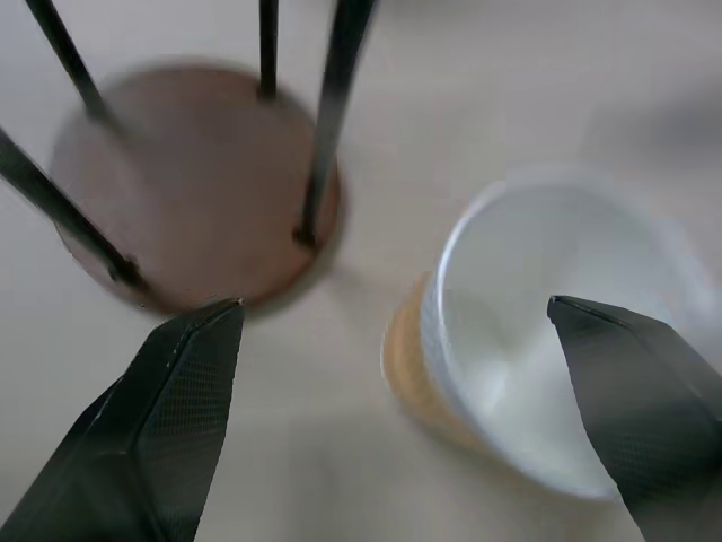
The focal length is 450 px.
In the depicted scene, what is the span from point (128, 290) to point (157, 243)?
2.1cm

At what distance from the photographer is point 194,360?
0.238 ft

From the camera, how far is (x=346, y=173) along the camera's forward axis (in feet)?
0.663

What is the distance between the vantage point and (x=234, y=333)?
95 millimetres

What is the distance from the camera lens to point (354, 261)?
19.0 centimetres

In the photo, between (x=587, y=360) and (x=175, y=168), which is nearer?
(x=587, y=360)

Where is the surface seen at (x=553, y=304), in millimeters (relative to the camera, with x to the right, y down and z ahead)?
(44, 7, 100)

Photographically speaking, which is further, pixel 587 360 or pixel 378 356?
pixel 378 356

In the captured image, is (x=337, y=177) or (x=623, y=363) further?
(x=337, y=177)

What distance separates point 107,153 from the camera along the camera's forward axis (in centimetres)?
18.0

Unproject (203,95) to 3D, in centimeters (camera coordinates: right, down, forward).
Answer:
(-6.7, -7.8, 19.7)

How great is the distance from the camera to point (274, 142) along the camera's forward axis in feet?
0.641

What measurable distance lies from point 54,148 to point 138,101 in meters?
0.038

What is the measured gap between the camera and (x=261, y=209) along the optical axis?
7.24 inches

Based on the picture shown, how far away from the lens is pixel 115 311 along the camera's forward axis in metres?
0.164

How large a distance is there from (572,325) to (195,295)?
0.128m

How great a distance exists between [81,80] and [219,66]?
0.190 ft

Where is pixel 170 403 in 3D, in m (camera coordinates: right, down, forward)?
(-0.027, 0.019, 0.064)

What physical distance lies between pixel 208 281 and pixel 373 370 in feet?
0.238

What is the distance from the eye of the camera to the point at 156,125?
187 millimetres

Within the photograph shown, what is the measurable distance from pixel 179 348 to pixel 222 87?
163mm
